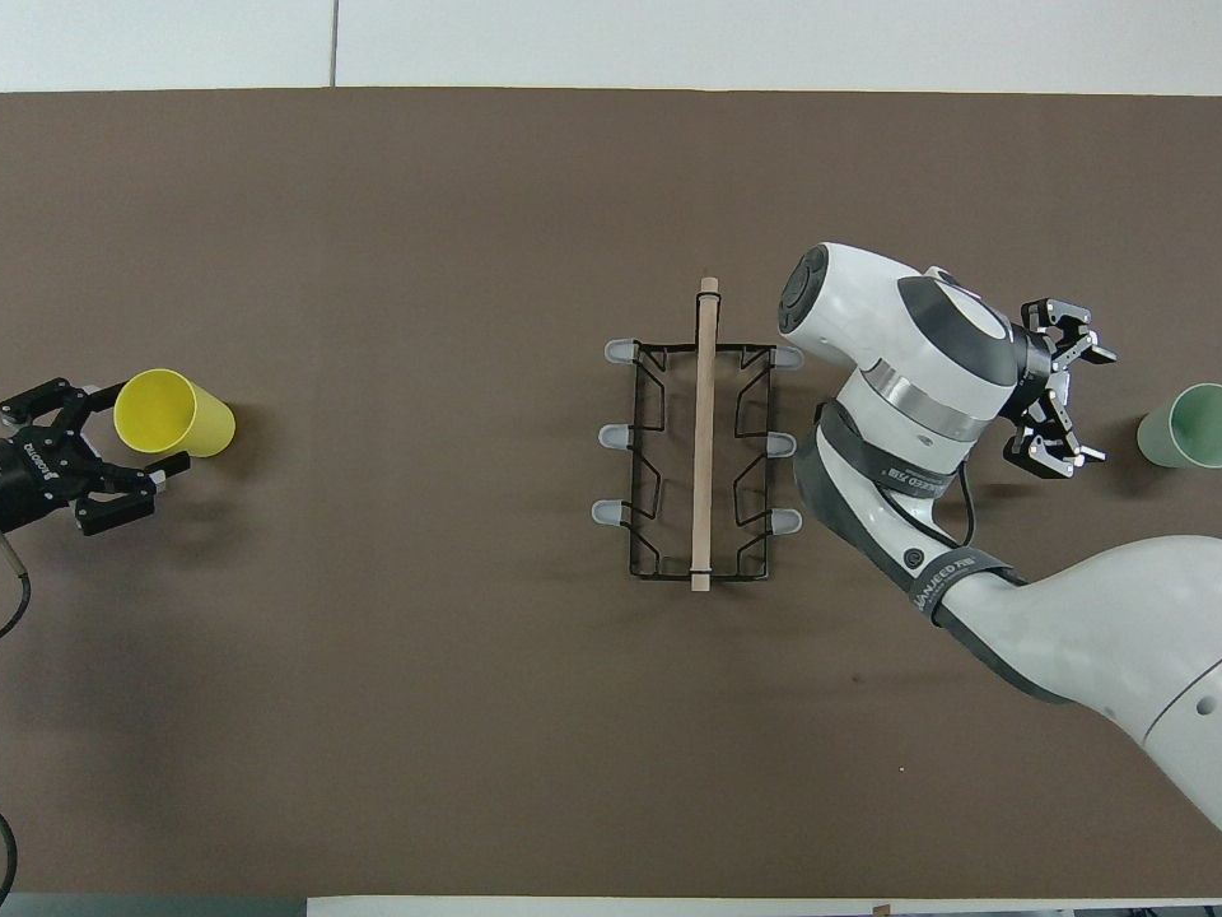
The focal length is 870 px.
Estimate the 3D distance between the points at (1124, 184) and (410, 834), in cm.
94.8
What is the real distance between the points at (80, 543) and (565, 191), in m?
0.58
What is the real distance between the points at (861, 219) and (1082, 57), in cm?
29.6
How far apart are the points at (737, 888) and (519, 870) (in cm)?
20.4
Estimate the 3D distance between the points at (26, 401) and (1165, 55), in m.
1.15
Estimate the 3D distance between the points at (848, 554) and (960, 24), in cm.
56.8
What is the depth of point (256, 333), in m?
0.87
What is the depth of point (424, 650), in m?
0.84
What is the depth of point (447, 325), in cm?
87.9
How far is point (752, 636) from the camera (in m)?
0.84
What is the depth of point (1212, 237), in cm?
88.2
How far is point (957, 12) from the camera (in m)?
0.92
